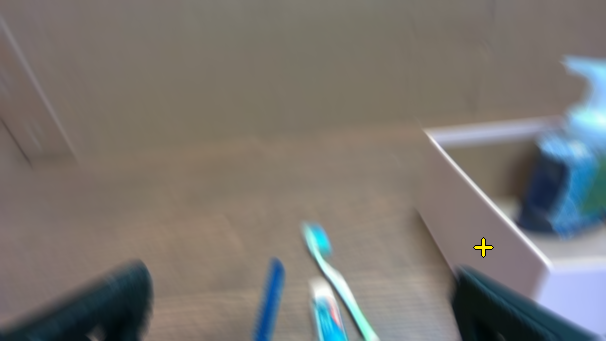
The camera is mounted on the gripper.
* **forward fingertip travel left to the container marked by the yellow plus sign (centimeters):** 11.4
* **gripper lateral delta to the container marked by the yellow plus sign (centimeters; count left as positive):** -13.8
